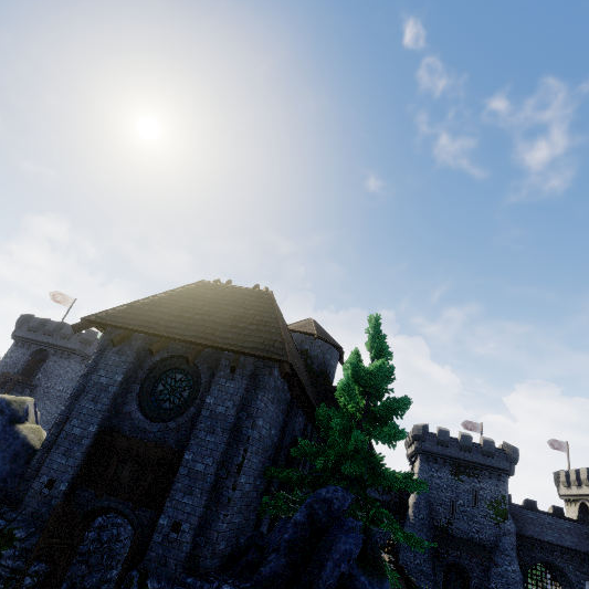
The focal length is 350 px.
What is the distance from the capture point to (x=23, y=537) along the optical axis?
8.98 meters

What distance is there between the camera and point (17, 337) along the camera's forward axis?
1821 inches

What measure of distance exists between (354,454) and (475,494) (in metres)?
37.7

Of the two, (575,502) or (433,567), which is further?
(575,502)

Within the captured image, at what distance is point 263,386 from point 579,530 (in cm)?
4864

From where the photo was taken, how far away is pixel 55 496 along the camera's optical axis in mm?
9537

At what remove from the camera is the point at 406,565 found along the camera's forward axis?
36.0 m

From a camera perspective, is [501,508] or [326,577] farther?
[501,508]

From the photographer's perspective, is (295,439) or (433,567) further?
(433,567)

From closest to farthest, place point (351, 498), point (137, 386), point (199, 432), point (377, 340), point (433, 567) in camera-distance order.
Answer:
point (351, 498)
point (199, 432)
point (137, 386)
point (377, 340)
point (433, 567)

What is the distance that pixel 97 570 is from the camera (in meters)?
10.6

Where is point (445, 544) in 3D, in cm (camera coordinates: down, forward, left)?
(2653, 3609, -1605)

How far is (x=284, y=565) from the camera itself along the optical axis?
26.5ft

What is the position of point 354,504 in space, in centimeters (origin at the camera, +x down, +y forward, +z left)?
(592, 975, -169)

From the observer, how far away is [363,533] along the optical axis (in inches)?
360

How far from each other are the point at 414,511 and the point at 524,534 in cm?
1282

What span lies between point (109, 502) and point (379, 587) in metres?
7.01

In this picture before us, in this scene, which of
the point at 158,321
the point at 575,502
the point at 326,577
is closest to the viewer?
the point at 326,577

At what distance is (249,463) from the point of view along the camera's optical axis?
9718mm

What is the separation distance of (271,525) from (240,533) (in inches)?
172

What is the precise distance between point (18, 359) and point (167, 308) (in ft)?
145

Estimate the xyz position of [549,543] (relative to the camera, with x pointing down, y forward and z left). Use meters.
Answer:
(27.71, 37.15, -28.35)

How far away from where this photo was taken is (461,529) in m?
37.1
